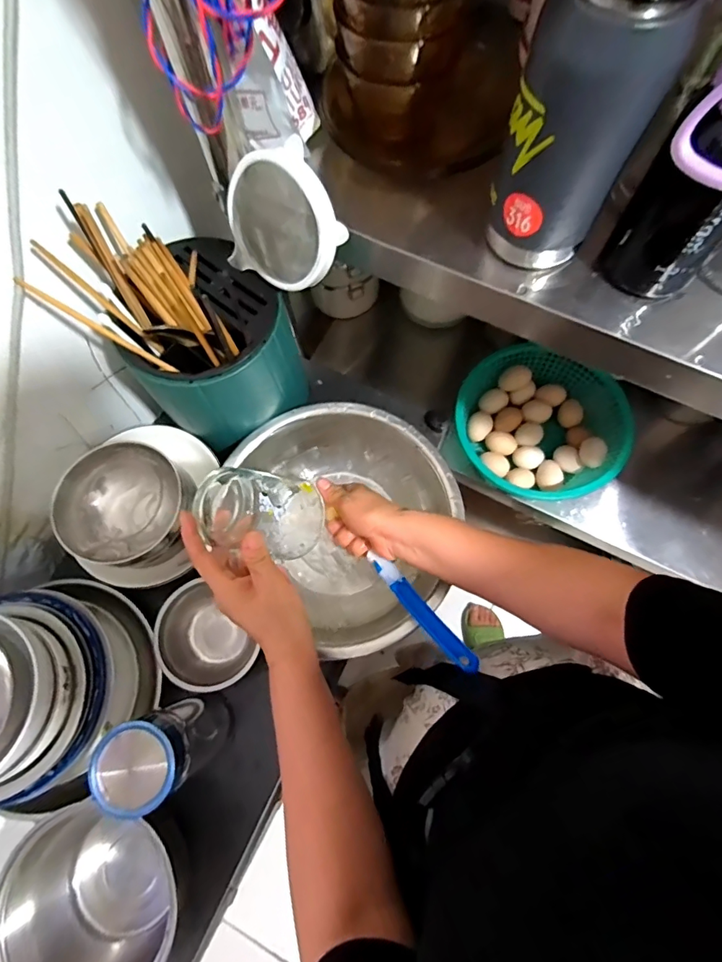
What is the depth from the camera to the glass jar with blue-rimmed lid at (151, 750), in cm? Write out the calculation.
Opposite edges: (98, 806), (221, 696)
True span parallel to the image plane ~ 16.7 cm
Span in pixels = sqrt((221 - 98)**2 + (806 - 696)**2) = 165 px
Focal length ~ 460 px
Distance from the camera = focal length * true span / span in pixels = 460 * 16.7 / 165 = 46.6 cm
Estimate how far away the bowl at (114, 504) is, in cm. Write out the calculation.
Opposite edges: (52, 502), (190, 502)
True span parallel to the image plane ~ 16.2 cm
Span in pixels = 190 - 52 = 138 px
Distance from the camera = focal length * true span / span in pixels = 460 * 16.2 / 138 = 54.0 cm
